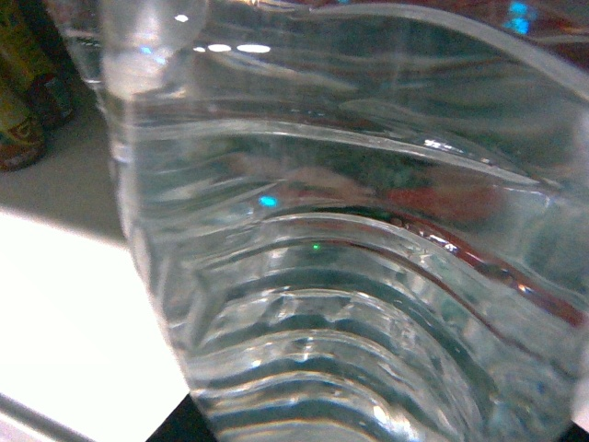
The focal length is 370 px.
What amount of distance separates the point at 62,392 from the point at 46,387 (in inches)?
0.41

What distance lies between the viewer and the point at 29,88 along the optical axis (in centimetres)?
32.5

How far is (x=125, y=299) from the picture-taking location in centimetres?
22.9

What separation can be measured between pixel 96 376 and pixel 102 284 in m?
0.06

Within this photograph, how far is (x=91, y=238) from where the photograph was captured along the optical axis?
0.27 metres

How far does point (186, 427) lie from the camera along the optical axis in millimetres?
77

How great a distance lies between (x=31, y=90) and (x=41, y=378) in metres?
0.26

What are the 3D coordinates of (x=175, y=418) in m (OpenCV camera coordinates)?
(-0.027, 0.040, 0.078)

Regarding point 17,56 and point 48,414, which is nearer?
point 48,414

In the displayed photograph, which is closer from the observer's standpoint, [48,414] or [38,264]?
[48,414]

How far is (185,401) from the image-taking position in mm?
84

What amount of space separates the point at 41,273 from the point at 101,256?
3.9 centimetres

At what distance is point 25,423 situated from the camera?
184 millimetres

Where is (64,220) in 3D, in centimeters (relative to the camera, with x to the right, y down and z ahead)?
(-18.1, -0.7, 28.2)

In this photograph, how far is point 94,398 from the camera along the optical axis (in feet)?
0.61

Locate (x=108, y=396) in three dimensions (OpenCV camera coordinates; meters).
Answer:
(-0.098, 0.085, 0.187)

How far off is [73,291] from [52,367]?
5.2 cm

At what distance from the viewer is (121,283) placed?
23.8 cm

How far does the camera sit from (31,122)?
31.9 centimetres
